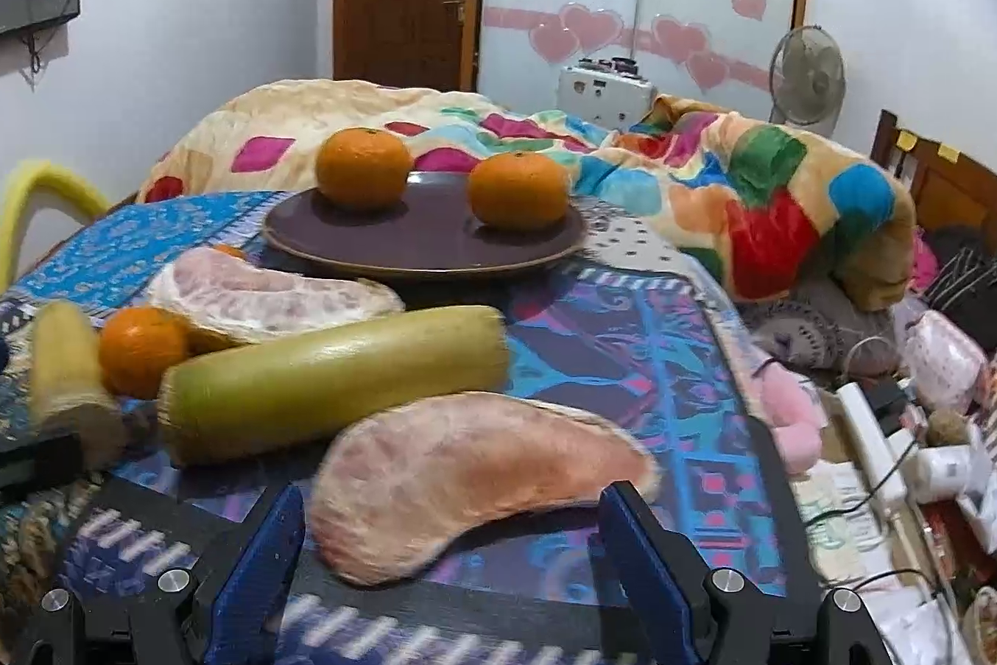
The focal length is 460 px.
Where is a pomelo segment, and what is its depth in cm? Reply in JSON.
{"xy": [471, 479], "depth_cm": 11.7}
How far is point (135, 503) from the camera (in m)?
0.113
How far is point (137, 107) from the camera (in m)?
1.094
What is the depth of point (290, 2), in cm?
174.2
